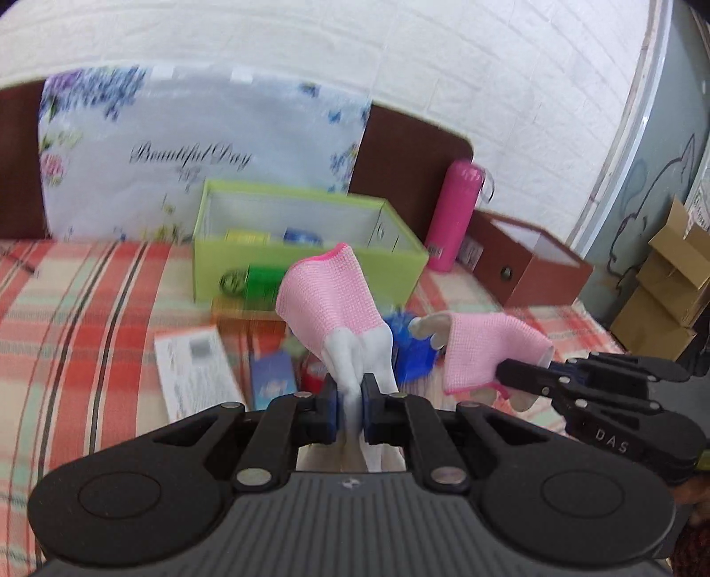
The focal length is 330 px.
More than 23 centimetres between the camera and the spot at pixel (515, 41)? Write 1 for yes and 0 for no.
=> 1
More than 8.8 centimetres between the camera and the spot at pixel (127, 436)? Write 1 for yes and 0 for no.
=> 1
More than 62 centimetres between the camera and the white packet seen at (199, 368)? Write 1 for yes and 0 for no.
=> 0
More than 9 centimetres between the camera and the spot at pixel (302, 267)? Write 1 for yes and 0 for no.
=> 1
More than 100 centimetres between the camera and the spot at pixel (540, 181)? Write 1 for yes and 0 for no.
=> 0
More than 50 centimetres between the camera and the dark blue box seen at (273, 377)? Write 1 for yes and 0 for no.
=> 0
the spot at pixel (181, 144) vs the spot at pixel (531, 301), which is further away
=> The spot at pixel (531, 301)
